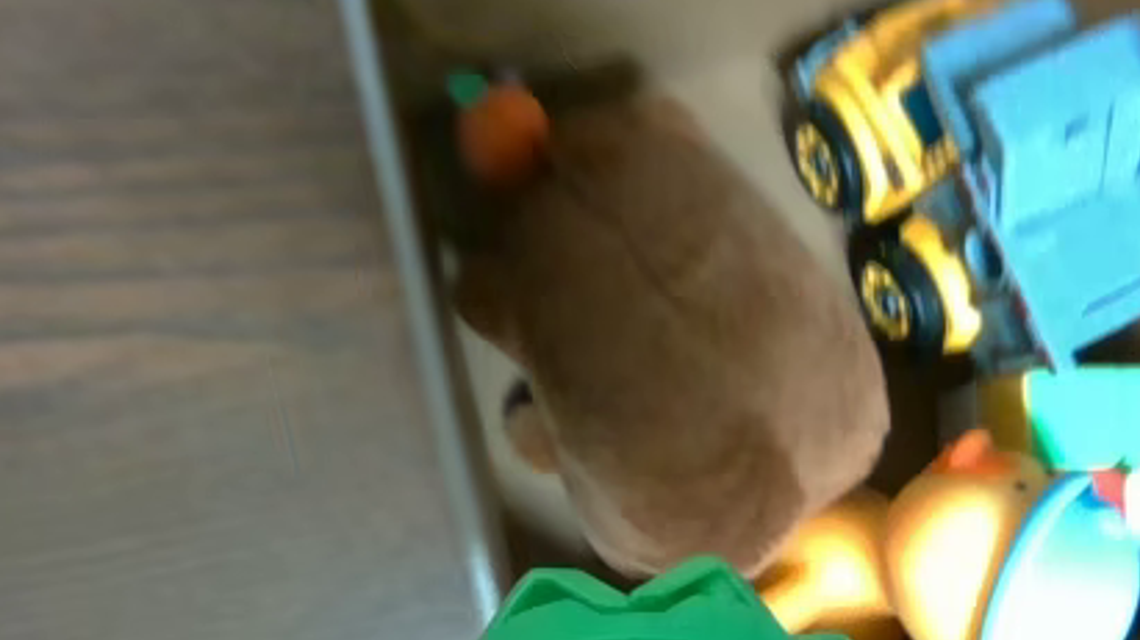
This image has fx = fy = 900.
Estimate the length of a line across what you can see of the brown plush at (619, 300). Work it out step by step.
True size ≈ 12.0 cm
Edges: (458, 115), (808, 516)
Size in the image = √((808 − 458)² + (516 − 115)²) = 532 px
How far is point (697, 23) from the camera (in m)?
0.22
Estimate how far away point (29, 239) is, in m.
0.24
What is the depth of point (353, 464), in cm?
24.8
